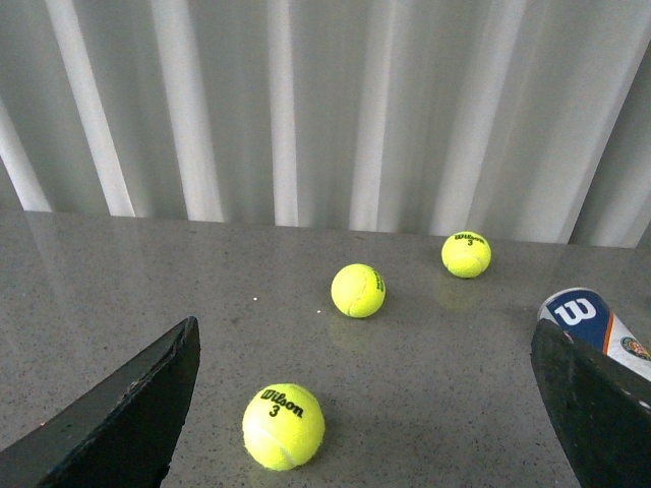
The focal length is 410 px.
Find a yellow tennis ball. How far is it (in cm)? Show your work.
Location: (283, 424)
Edge pixels: (269, 387), (295, 466)
Size in pixels = √((295 - 269)² + (466 - 387)²) = 83 px
Physical size ≈ 6.5 cm
Distance from the camera = focal length × physical size / size in pixels = 410 × 6.5 / 83 = 32.1 cm
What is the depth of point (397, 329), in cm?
49.9
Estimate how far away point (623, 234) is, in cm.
69.5
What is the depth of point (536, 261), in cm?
65.7
